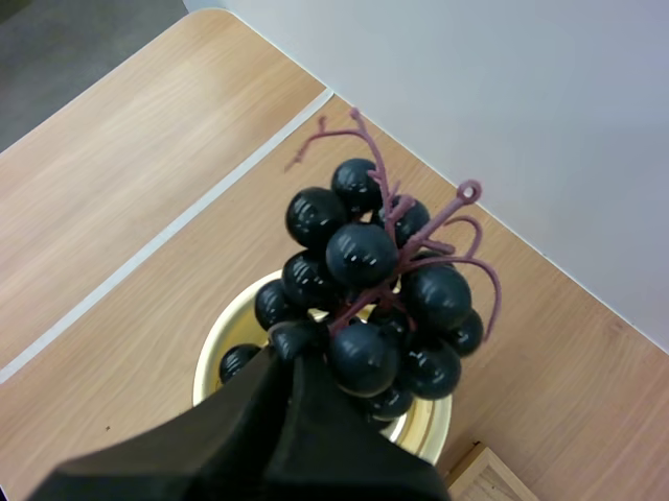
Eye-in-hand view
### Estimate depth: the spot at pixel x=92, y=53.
It's roughly 134.7 cm from the lens.

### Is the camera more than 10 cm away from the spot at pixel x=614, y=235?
yes

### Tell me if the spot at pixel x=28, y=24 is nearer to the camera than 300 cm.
yes

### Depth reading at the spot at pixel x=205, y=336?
It's roughly 34.9 cm from the lens.

